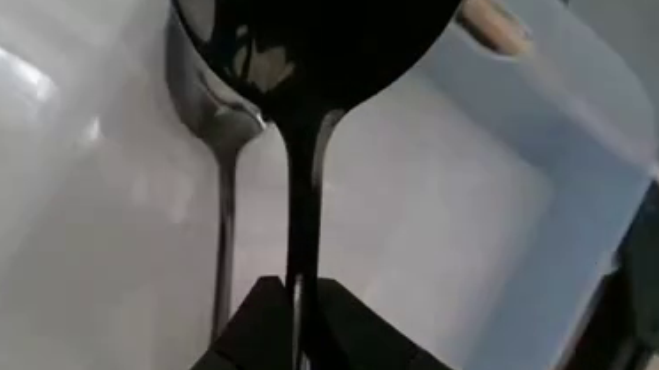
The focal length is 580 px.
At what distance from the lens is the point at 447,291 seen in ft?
0.760

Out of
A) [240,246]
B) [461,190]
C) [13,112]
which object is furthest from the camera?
[461,190]

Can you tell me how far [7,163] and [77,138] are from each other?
2.1cm

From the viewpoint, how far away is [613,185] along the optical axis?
270 mm

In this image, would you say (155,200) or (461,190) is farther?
(461,190)

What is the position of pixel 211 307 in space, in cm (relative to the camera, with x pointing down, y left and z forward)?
(4.1, 4.0, 19.0)

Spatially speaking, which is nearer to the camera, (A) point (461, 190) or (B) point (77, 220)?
(B) point (77, 220)

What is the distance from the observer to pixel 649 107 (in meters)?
0.278

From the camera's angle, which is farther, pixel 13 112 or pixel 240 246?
pixel 240 246

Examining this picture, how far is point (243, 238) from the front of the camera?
7.63 inches

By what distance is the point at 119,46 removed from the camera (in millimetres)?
174

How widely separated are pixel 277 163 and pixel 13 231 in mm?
88

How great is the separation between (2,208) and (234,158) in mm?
74

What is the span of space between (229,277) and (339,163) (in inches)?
2.22

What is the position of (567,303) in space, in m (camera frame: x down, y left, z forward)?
(0.051, -0.099, 0.260)

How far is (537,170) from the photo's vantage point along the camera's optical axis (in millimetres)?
250

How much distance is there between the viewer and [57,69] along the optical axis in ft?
0.545

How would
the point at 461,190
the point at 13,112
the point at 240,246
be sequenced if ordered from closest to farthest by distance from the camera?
1. the point at 13,112
2. the point at 240,246
3. the point at 461,190

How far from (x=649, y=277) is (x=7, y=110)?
273 mm

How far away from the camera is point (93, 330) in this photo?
0.564 ft

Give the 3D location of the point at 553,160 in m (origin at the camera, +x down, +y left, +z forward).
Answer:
(-0.010, -0.090, 0.253)

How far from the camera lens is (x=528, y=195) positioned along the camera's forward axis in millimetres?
248
